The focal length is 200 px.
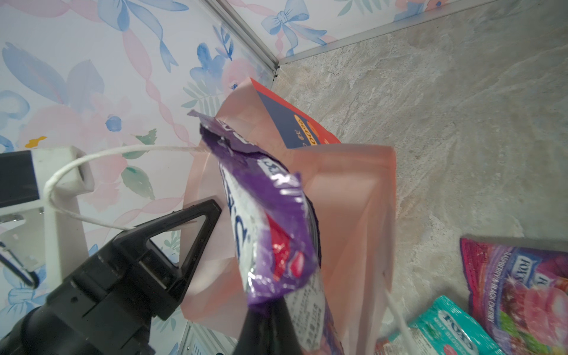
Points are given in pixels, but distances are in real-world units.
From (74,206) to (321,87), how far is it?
0.498m

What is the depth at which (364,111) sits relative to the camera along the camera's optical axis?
1.325ft

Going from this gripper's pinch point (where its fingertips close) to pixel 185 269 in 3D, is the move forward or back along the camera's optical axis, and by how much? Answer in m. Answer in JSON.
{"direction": "forward", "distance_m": 0.070}

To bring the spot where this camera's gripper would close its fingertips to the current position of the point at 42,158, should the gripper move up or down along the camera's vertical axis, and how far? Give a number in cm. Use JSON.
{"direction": "up", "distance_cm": 6.2}

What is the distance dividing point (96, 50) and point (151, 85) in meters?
0.100

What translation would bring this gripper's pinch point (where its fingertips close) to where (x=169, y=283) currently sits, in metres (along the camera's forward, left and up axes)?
(0.058, 0.075, -0.025)

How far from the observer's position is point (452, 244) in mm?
273

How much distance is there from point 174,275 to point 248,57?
626mm

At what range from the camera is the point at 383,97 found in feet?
1.267

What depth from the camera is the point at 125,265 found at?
0.134 meters

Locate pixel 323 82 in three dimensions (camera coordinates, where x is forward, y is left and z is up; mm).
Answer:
(493, -136, 222)

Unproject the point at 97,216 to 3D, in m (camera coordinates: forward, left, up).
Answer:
(0.405, 0.348, -0.074)

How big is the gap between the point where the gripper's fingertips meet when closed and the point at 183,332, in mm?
687

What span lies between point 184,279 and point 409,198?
336 mm

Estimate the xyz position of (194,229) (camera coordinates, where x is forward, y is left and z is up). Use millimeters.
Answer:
(182, 67, -44)

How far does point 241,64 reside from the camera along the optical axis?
60.7cm

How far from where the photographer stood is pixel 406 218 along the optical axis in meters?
0.314

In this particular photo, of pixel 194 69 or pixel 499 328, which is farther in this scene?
pixel 194 69

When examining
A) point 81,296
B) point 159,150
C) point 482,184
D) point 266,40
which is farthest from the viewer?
point 266,40

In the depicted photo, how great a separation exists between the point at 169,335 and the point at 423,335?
623mm

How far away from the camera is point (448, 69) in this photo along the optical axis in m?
0.327

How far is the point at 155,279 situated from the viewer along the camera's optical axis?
5.70 inches

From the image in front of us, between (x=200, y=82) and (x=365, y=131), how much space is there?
0.424 metres

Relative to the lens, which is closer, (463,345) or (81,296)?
(81,296)

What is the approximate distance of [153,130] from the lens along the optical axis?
461 millimetres

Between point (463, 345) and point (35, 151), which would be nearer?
point (35, 151)

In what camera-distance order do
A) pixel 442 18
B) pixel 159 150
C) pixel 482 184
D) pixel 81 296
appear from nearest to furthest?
pixel 81 296, pixel 482 184, pixel 442 18, pixel 159 150
